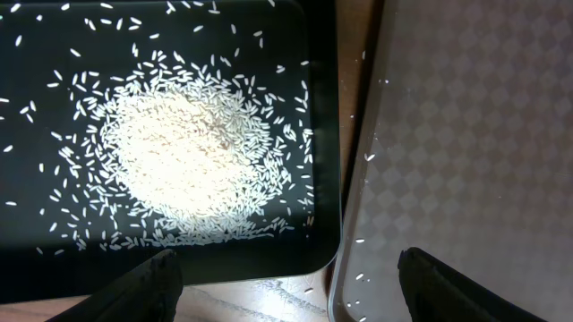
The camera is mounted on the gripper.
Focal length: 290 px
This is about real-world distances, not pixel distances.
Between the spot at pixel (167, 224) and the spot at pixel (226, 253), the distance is 4.7 cm.
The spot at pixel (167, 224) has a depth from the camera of 20.8 cm.
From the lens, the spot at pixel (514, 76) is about 21.4 cm away.
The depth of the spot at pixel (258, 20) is 19.2 cm.
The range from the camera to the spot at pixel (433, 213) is 22.6 cm.
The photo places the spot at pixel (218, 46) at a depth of 19.2 cm.
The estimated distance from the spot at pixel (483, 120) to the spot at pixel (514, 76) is 3.8 cm.
